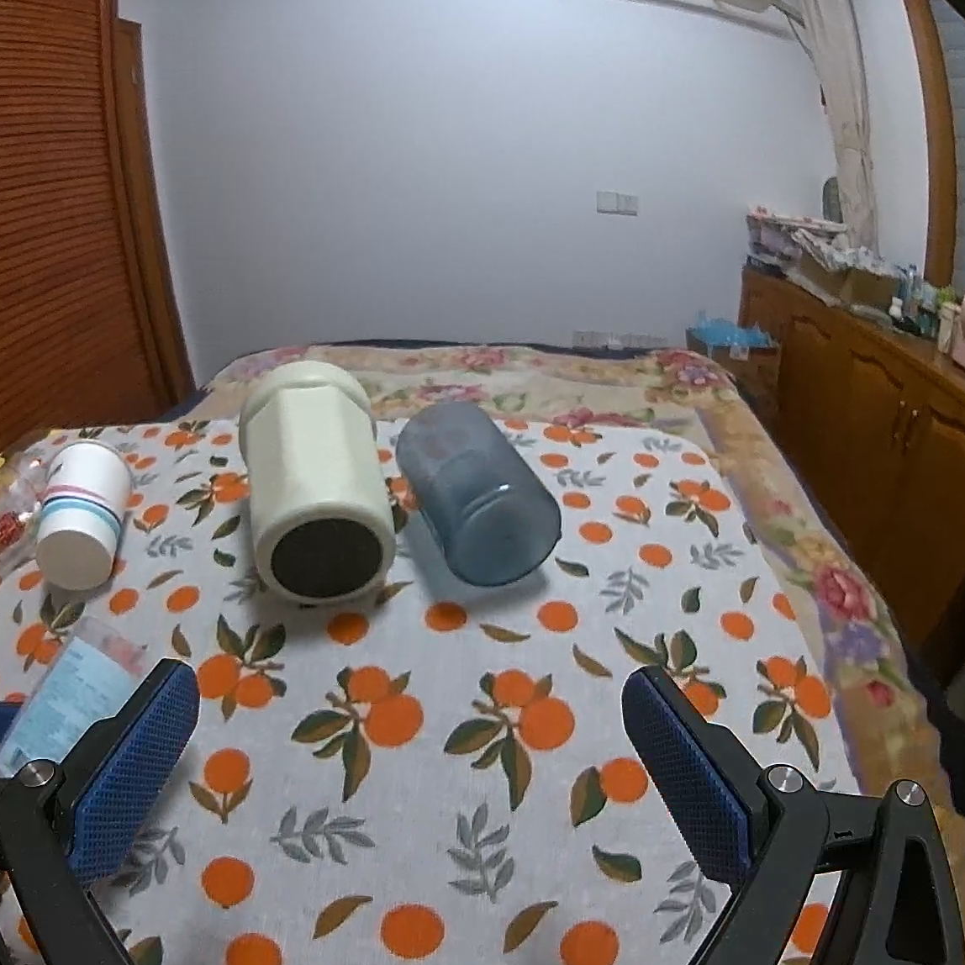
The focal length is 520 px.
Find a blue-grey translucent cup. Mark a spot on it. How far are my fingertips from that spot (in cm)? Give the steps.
Where the fingertips would meet: at (416, 660), depth ≈ 12.9 cm
Blue-grey translucent cup: at (492, 519), depth ≈ 23.9 cm
Ahead = object depth − fingertip depth = 23.9 − 12.9 = 11.0 cm
Right of the fingertips ≈ 3.6 cm
Down from the fingertips ≈ -3.6 cm
Straight-line distance = √(ahead² + right² + down²) = √(11.0² + 3.6² + (-3.6)²) = 12.1 cm
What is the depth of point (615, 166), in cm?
156.3
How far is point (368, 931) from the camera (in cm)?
13.4
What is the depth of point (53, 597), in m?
0.28
